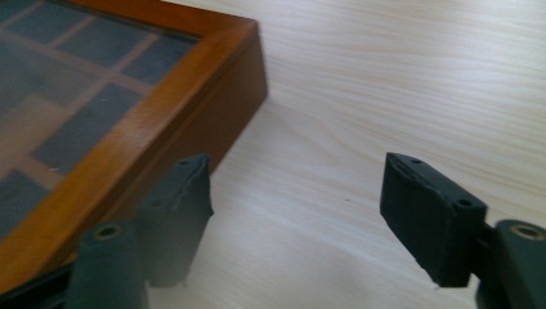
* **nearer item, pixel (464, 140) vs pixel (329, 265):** Pixel (329, 265).
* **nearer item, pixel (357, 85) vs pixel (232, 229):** Pixel (232, 229).
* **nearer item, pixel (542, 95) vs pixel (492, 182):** Pixel (492, 182).
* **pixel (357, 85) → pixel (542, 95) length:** 12.7 centimetres.
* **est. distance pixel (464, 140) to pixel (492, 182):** 3.1 centimetres.
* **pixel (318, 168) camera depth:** 18.4 centimetres.
